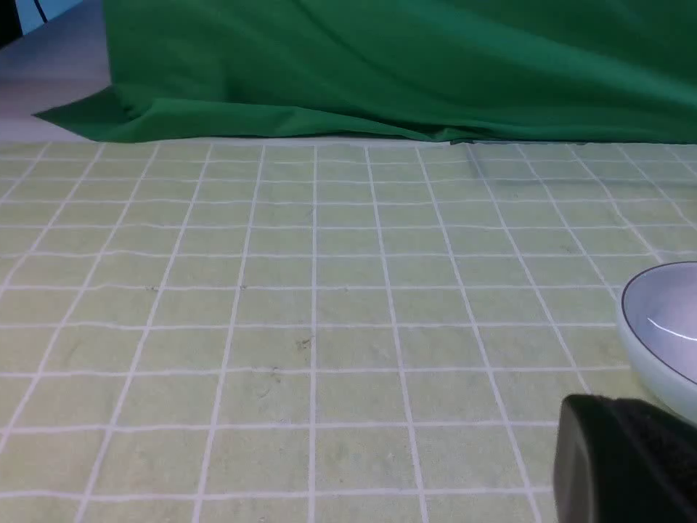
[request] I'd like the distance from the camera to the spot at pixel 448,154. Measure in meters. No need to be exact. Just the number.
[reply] 0.60
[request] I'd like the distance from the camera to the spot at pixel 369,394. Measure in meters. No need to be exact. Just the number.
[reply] 0.34
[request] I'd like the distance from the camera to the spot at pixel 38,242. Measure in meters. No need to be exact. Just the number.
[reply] 0.46
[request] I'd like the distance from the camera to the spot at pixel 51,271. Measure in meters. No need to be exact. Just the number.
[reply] 0.43
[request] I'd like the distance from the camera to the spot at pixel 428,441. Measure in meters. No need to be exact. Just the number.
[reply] 0.31
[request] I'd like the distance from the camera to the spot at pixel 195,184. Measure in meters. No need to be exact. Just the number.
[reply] 0.54
